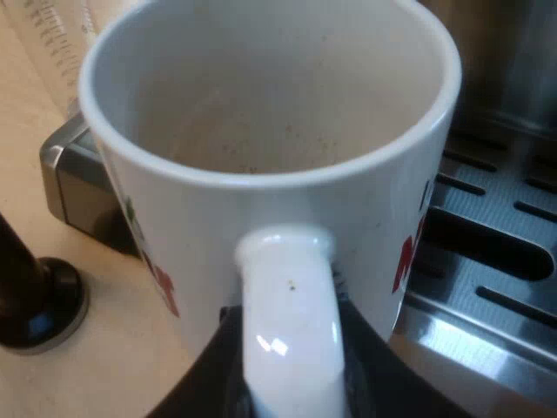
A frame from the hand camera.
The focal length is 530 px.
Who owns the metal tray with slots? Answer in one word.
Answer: Unknown
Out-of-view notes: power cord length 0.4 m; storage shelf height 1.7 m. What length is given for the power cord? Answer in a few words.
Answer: 0.4 m
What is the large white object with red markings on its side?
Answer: A mug
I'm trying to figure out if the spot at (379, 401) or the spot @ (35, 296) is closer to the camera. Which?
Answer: spot at (379, 401)
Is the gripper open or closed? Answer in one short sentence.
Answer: The gripper looks closed on the handle.
